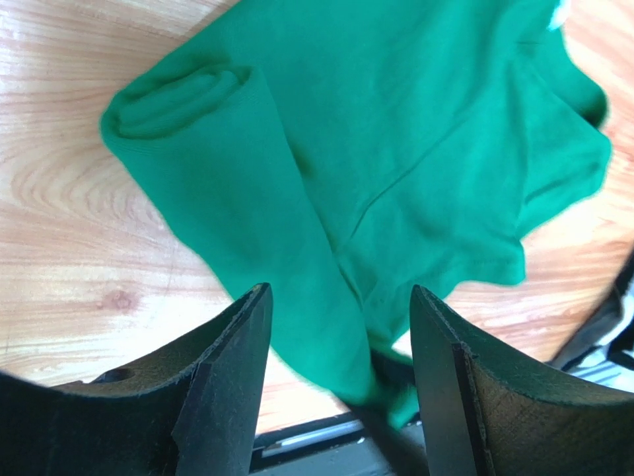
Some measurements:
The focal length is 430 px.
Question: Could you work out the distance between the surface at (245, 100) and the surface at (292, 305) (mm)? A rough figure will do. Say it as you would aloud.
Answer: one hundred six millimetres

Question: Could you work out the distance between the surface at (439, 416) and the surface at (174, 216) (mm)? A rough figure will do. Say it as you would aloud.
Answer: one hundred thirty-six millimetres

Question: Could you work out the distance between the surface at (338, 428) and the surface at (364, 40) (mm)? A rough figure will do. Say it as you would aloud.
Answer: two hundred eighty-seven millimetres

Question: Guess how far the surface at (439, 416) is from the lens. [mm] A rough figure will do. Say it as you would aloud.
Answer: one hundred millimetres

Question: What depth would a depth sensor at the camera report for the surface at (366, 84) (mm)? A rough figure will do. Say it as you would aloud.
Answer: two hundred six millimetres

